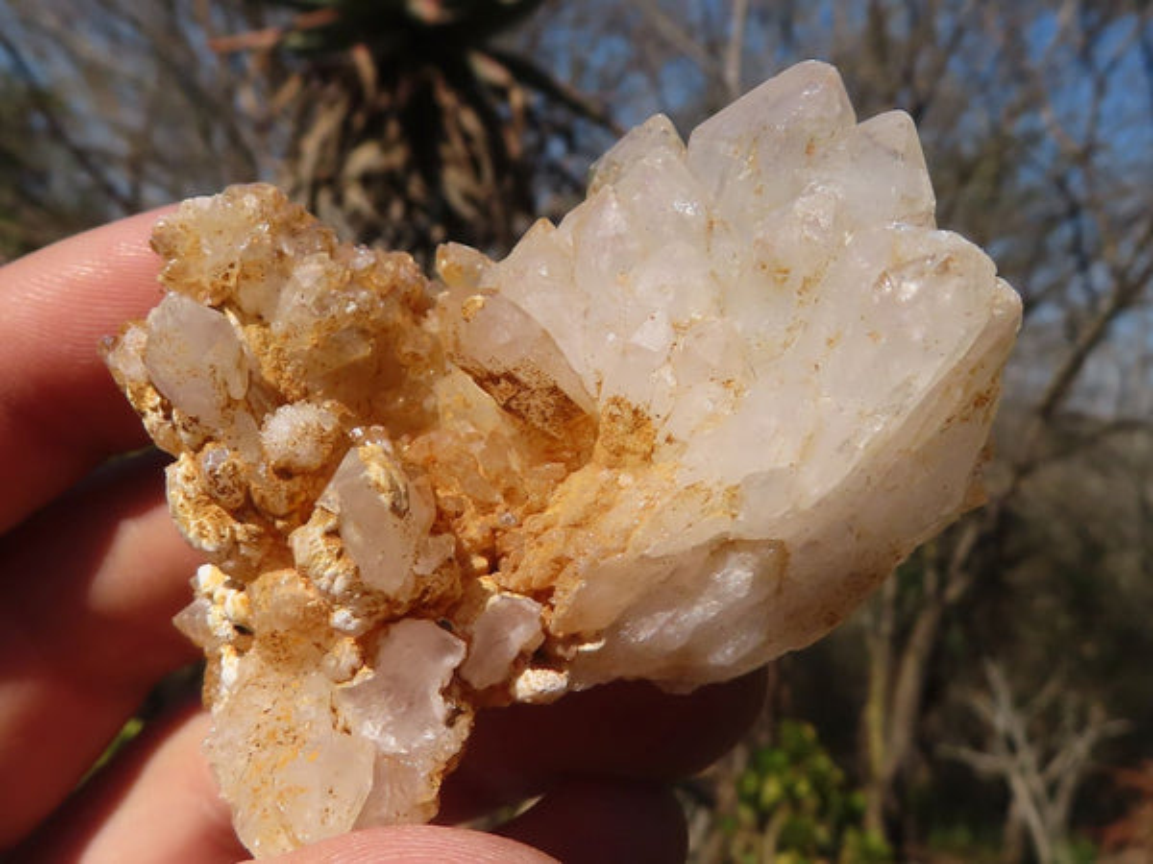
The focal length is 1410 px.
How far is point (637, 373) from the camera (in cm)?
10.2
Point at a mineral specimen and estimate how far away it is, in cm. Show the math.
Pixel: (554, 440)
Opposite edges: (185, 609), (984, 256)
Size in the image = sqrt((984 - 185)^2 + (609 - 256)^2) = 874 px
Actual size ≈ 6.3 cm
Distance = focal length * actual size / size in the image = 1410 * 6.3 / 874 = 10.2 cm
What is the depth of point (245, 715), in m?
0.101
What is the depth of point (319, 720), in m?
0.100
